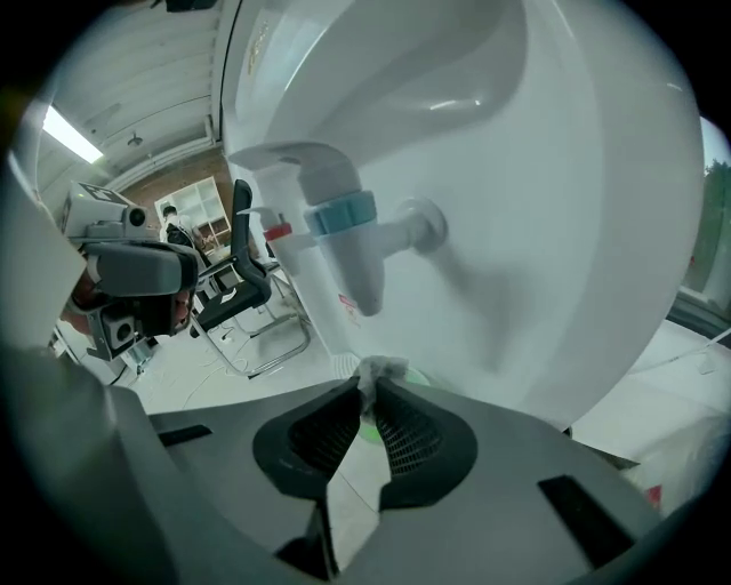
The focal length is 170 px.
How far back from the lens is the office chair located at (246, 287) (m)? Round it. 0.86 meters.
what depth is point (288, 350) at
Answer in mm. Close to 1005 millimeters.
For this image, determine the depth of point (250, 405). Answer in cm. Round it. Depth: 6 centimeters.
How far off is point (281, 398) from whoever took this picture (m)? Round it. Around 0.07 meters.
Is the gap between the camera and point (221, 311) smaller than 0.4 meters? Nope.
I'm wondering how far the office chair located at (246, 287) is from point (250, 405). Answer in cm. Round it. The distance is about 103 centimeters.
